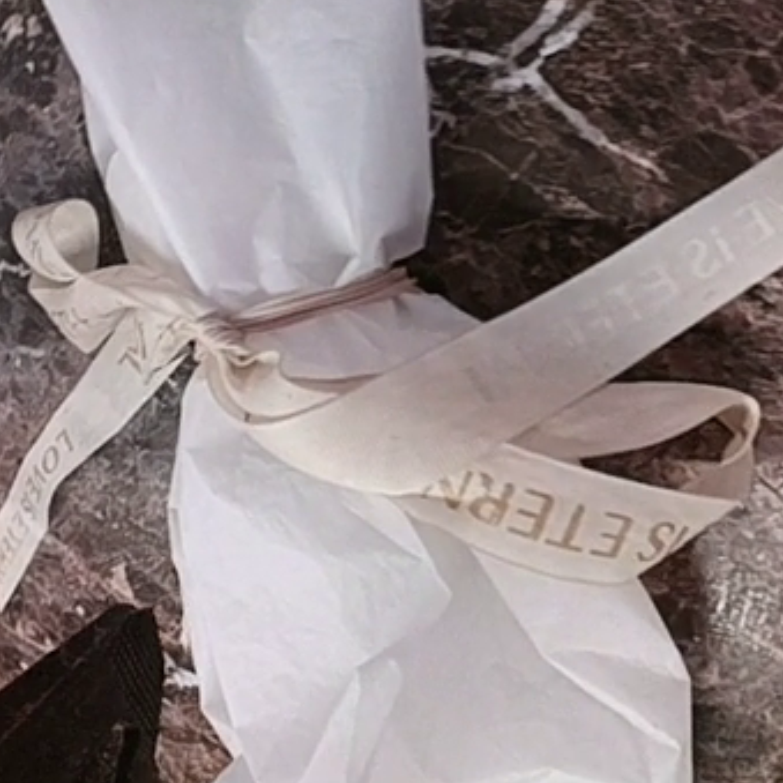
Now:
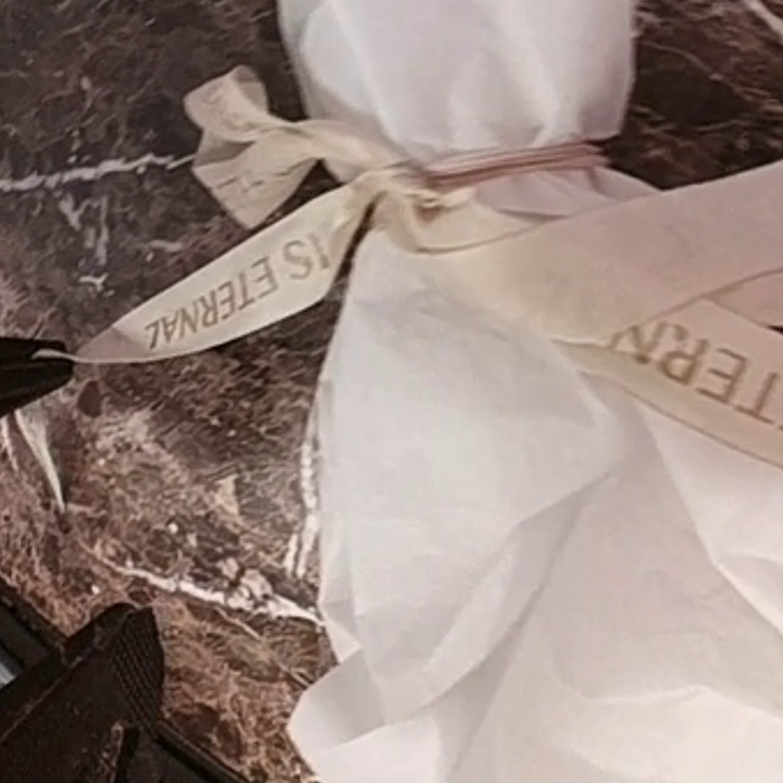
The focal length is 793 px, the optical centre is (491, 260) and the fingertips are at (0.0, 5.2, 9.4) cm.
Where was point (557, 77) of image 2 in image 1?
[356, 214]
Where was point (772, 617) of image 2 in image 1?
[606, 701]
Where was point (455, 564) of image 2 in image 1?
[314, 683]
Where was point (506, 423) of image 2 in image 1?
[339, 560]
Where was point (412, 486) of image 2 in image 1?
[263, 615]
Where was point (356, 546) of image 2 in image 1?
[222, 667]
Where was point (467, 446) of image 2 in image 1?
[307, 581]
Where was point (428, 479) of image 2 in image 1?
[276, 609]
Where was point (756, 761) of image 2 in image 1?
out of view
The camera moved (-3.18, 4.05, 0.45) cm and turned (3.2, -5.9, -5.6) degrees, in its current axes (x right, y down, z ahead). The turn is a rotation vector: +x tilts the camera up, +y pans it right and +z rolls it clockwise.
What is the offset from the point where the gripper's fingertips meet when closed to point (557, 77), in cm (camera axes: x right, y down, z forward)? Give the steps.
Same point in image 1: (356, 214)
Lens distortion: small
Without the rotation = (356, 214) rotated by (-3.2, 5.9, 5.6) degrees = (442, 250)
Disparity in y = 250 - 77 = 173 px
Pixels from centre = 250 - 260 = -10 px
Depth = (focal length * move down - pixels from centre * move ahead) / disparity = (793 * 4.05 - (-10) * 0.45) / 173 = (3211.65 - (-4.5)) / 173 = 3216.15 / 173 = 18.6 cm
Right of the camera = (x - centre x) * depth / focal length = (557 - 491) * 18.6 / 793 = 1.5 cm
Down from the camera = (y - centre y) * depth / focal length = (77 - 260) * 18.6 / 793 = -4.3 cm
Offset = (right, down, depth) - fingertips = (1.5, -4.3, 18.6) - (0.0, 5.2, 9.4) = (1.5, -9.5, 9.2) cm
Between the fingers? no
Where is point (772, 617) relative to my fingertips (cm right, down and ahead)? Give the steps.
Same point in image 1: (606, 701)
Lens distortion: too large to triangulate
Estimated depth: about 16.5 cm
Right of the camera: about 6.6 cm
Down from the camera: about 8.4 cm
Offset = (right, down, depth) - fingertips = (6.6, 8.4, 16.5) - (0.0, 5.2, 9.4) = (6.6, 3.2, 7.1) cm
Between the fingers? no
